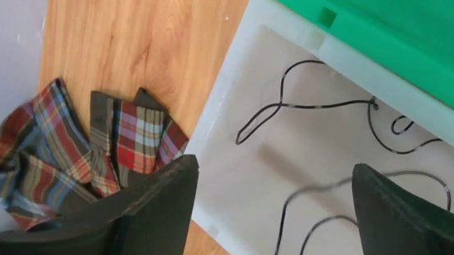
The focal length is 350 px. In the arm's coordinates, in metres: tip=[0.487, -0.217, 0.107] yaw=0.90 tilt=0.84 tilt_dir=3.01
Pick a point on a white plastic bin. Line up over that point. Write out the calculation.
White plastic bin: at (304, 151)
Spot straight below the gripper: (342, 133)
Offset right in the image: about -0.025 m
Offset up in the image: about -0.015 m
Image right, in the arm's axes = (cos(yaw), sin(yaw)) = (cos(0.90), sin(0.90)) = (0.622, 0.783)
Image up, in the arm's axes = (-sin(yaw), cos(yaw)) = (-0.783, 0.622)
Move = offset right * image right + offset up * image up = -0.025 * (0.622, 0.783) + (-0.015) * (-0.783, 0.622) = (-0.004, -0.029) m
Target = tip + move = (0.487, -0.217) + (-0.004, -0.029) = (0.483, -0.246) m
Distance to move = sqrt((-0.004)^2 + (-0.029)^2) = 0.029 m
Lined up already (within 0.02 m)? 0.029 >= 0.02, so no
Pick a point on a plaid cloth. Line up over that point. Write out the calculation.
Plaid cloth: at (49, 171)
Spot straight below the gripper: (342, 133)
Offset right in the image: about -0.302 m
Offset up in the image: about -0.073 m
Image right, in the arm's axes = (cos(yaw), sin(yaw)) = (cos(0.90), sin(0.90)) = (0.622, 0.783)
Image up, in the arm's axes = (-sin(yaw), cos(yaw)) = (-0.783, 0.622)
Move = offset right * image right + offset up * image up = -0.302 * (0.622, 0.783) + (-0.073) * (-0.783, 0.622) = (-0.131, -0.282) m
Target = tip + move = (0.487, -0.217) + (-0.131, -0.282) = (0.356, -0.499) m
Distance to move = sqrt((-0.131)^2 + (-0.282)^2) = 0.311 m
Lined up already (within 0.02 m)? 0.311 >= 0.02, so no
